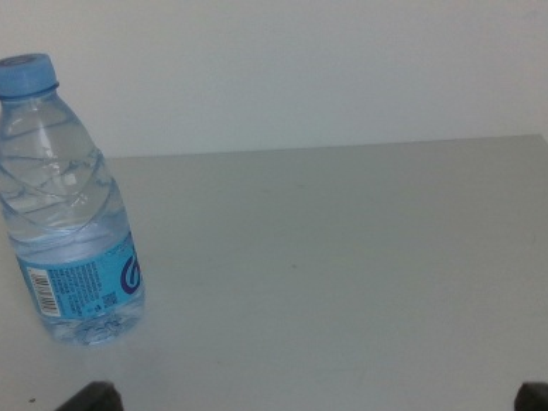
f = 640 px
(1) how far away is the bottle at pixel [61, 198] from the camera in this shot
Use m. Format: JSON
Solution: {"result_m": 0.339}
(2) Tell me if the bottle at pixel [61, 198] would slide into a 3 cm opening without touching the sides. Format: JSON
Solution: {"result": false}
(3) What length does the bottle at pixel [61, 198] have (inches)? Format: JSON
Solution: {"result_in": 6.6}
